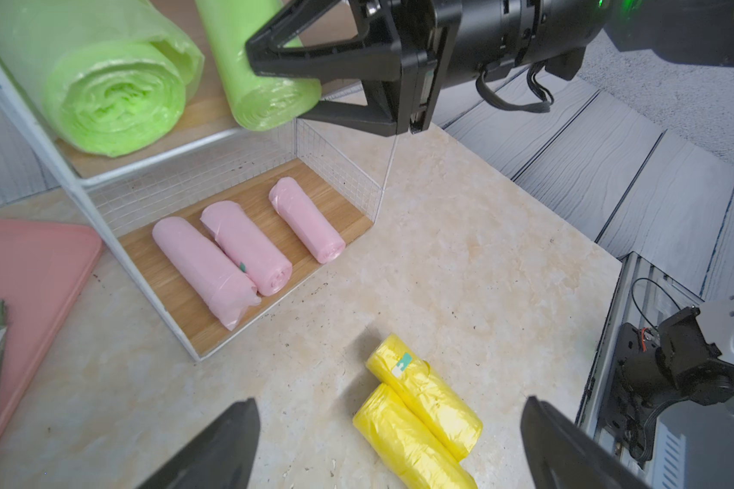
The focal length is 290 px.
Needed: the hand-frame displacement taking the fingertips to the yellow roll seen at (454, 423). -> 0.075 m to the right, 0.204 m down, 0.130 m forward
does the green roll seen at (102, 62) fall within 0.1 m of gripper tips
Reply YES or NO. -> NO
Report the distance the pink tray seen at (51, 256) lies ahead of the fingertips along the gripper's heading. -> 0.230 m
Which direction and how far sideways to align the fingertips with the pink tray? -> 0.380 m to the left
